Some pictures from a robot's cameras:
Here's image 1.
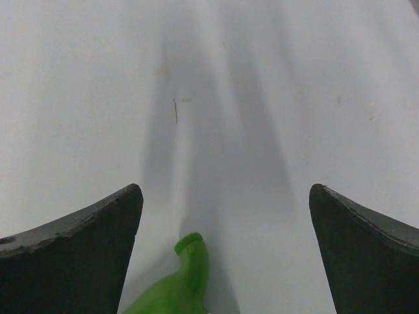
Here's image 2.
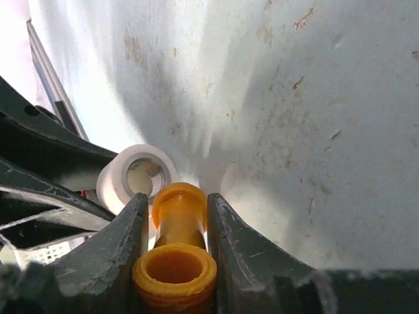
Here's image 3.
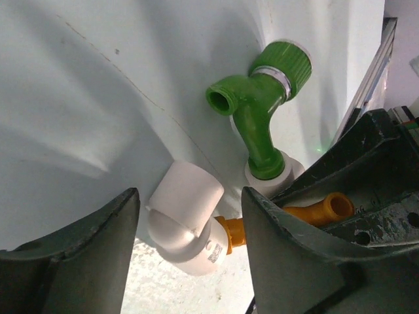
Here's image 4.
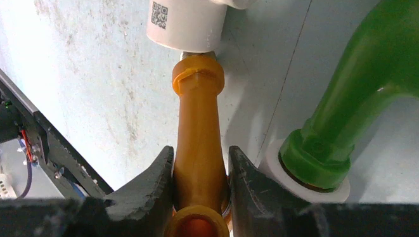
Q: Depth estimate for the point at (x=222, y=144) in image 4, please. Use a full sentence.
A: Along the camera's viewing axis, the point at (x=222, y=144) in image 4 is 0.174 metres out.
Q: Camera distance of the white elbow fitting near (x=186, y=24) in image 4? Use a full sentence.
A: The distance from the camera to the white elbow fitting near (x=186, y=24) in image 4 comes out to 0.119 metres.
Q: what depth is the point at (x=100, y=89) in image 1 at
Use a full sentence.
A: The point at (x=100, y=89) in image 1 lies at roughly 0.264 metres from the camera.
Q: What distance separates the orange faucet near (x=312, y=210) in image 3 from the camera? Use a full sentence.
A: The orange faucet near (x=312, y=210) in image 3 lies at roughly 0.201 metres from the camera.
